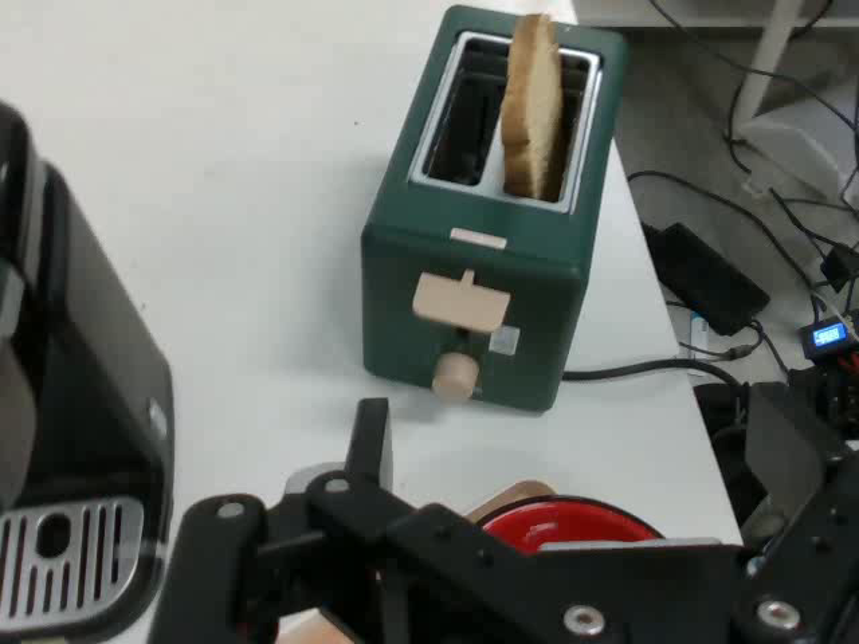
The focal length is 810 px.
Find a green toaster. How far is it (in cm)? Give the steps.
Pixel: (475, 269)
Endpoints: (379, 188), (596, 227)
Apparent size = √((596 − 379)² + (227 − 188)²) = 220 px
Actual size ≈ 12.2 cm
Distance from the camera = focal length × actual size / apparent size = 810 × 12.2 / 220 = 44.9 cm
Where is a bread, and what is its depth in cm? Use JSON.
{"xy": [532, 106], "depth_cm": 45.1}
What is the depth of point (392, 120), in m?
0.723
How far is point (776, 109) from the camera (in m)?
1.552
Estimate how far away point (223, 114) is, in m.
0.718
